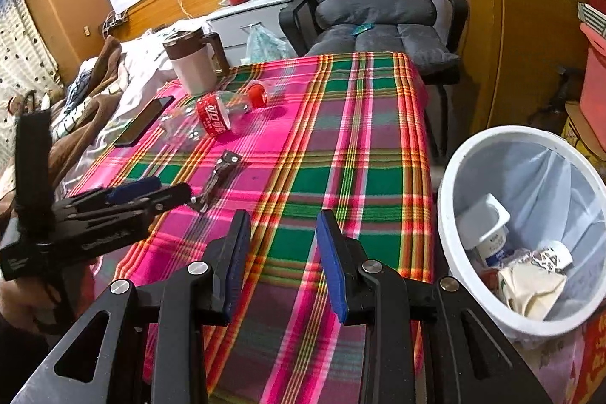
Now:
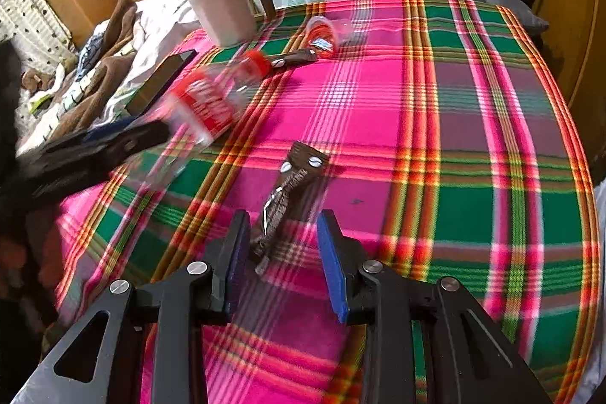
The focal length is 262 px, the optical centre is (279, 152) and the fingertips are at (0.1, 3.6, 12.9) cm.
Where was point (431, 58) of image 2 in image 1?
[320, 99]
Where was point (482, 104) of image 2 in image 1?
[343, 124]
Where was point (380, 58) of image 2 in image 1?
[289, 102]
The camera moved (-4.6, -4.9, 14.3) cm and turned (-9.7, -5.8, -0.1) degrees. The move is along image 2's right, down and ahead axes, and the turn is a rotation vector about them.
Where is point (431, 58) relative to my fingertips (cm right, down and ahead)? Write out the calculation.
Match in image 1: (320, 99)
Lens distortion: too large to triangulate
Estimated depth ~ 20.4 cm
Right of the camera ~ 14.3 cm
Down from the camera ~ -8.9 cm
Offset = (right, down, depth) - fingertips = (14.3, -8.9, 20.4) - (0.1, 3.6, 12.9) = (14.2, -12.5, 7.5) cm
Between the fingers? no
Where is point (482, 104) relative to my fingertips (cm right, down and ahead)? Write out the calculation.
Match in image 1: (343, 124)
Lens distortion: too large to triangulate
Estimated depth ~ 15.4 cm
Right of the camera ~ 15.5 cm
Down from the camera ~ -3.7 cm
Offset = (right, down, depth) - fingertips = (15.5, -3.7, 15.4) - (0.1, 3.6, 12.9) = (15.4, -7.3, 2.5) cm
Between the fingers? no
